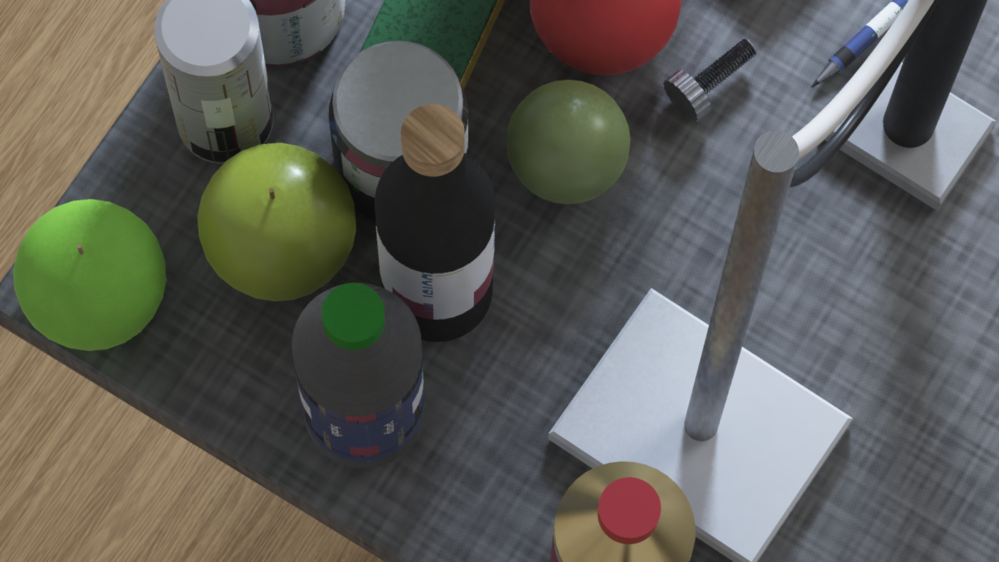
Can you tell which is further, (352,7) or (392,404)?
(352,7)

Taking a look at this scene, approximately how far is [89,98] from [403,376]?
1067 mm

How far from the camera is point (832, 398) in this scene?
160.1cm

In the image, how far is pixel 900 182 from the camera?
1632mm

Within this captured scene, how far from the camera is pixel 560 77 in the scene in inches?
65.26

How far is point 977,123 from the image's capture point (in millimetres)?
1636

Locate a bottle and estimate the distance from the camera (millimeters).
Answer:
(359, 374), 1459 millimeters

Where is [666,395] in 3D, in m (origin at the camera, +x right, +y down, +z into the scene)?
(0.089, 0.061, 1.585)

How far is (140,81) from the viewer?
248.6 cm

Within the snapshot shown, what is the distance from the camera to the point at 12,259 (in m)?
2.435

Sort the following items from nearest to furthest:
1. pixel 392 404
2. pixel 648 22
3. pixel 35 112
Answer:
pixel 392 404 < pixel 648 22 < pixel 35 112

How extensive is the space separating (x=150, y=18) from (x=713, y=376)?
1143mm

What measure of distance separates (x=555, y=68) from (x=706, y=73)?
0.278ft

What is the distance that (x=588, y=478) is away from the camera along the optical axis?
1475 millimetres

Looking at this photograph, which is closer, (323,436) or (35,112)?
(323,436)

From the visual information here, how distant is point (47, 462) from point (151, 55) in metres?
0.357

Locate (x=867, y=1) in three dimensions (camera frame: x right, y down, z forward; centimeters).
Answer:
(20.6, -15.6, 167.4)

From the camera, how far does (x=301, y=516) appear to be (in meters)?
2.370
